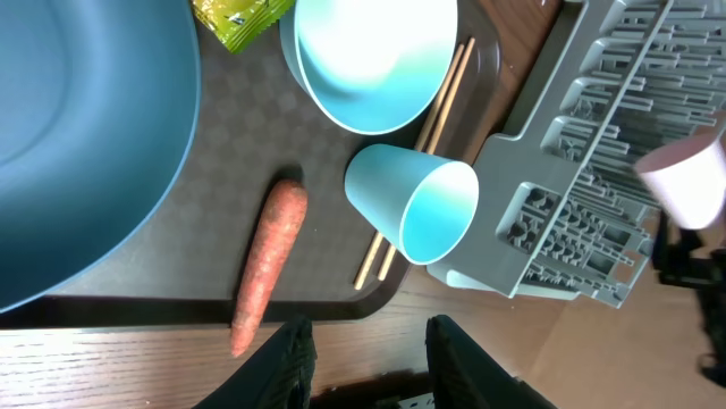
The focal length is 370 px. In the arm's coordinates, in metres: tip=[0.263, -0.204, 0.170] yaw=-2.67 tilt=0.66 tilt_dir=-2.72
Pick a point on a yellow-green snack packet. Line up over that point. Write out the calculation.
Yellow-green snack packet: pixel (238, 18)
Spot straight below the gripper: (184, 150)
Offset right in the picture ~ 0.030 m
Offset up in the picture ~ 0.070 m
Picture right, in the arm's axes = (cos(yaw), sin(yaw)) = (cos(-2.67), sin(-2.67)) = (-0.891, -0.454)
Picture up, in the arm's axes = (-sin(yaw), cos(yaw)) = (0.454, -0.891)
Move = offset right * picture right + offset up * picture up = 0.030 * (-0.891, -0.454) + 0.070 * (0.454, -0.891) = (0.005, -0.076) m
New position = tip + move = (0.263, -0.204) + (0.005, -0.076) = (0.268, -0.280) m
Distance to move = sqrt(0.005**2 + (-0.076)**2) = 0.076 m
Already lined up (within 0.02 m)? 0.076 >= 0.02, so no
